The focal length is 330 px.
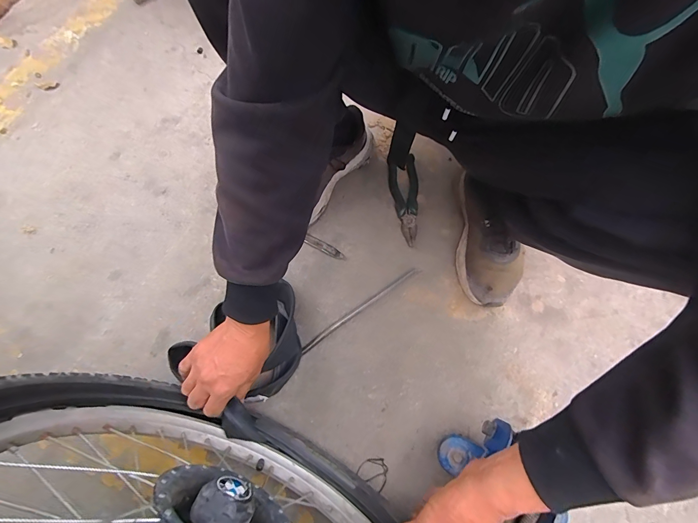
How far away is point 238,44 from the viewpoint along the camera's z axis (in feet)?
0.852

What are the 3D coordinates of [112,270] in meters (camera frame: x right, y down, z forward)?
(-0.449, 0.017, 0.622)

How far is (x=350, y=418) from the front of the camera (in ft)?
1.787

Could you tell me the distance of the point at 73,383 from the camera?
358mm

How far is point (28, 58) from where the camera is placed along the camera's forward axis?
2.601 ft

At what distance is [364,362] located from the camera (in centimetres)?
57.3

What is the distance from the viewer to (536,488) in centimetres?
28.0

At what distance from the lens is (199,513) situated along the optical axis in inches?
10.37

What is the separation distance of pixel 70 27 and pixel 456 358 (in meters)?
1.195

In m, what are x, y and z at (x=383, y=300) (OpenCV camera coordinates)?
(0.063, 0.071, 0.600)

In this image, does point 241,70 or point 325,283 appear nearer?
point 241,70

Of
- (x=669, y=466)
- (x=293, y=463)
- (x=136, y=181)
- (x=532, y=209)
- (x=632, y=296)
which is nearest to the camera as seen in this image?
(x=669, y=466)

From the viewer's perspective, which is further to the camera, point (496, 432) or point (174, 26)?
point (174, 26)

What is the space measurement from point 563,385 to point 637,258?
375 mm

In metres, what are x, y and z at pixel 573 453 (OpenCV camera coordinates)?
(0.186, 0.159, 0.271)

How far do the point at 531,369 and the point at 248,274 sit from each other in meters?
0.498

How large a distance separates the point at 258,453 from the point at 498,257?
1.586 ft

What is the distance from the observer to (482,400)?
0.553 m

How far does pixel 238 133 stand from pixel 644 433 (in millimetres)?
391

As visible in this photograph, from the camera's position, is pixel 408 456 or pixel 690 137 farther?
pixel 408 456

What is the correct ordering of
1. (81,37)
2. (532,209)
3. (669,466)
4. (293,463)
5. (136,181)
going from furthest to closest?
(81,37), (136,181), (293,463), (532,209), (669,466)

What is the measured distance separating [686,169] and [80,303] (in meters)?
0.838

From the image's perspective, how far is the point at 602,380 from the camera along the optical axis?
0.278 m
